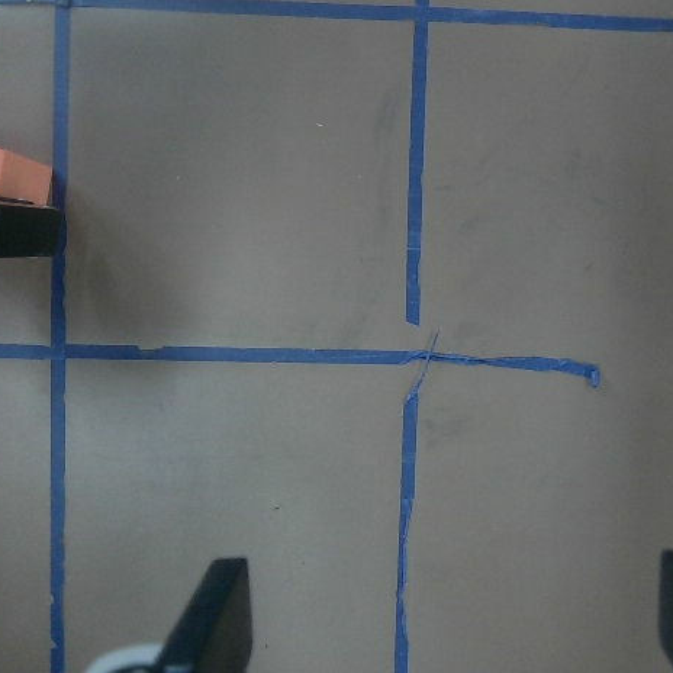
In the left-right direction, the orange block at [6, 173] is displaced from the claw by 252 mm left.
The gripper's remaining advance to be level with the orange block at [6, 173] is 256 mm.
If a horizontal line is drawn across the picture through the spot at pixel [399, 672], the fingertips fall above it.
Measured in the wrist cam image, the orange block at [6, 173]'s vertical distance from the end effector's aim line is 124 mm up.
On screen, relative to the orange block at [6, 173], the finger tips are lower.
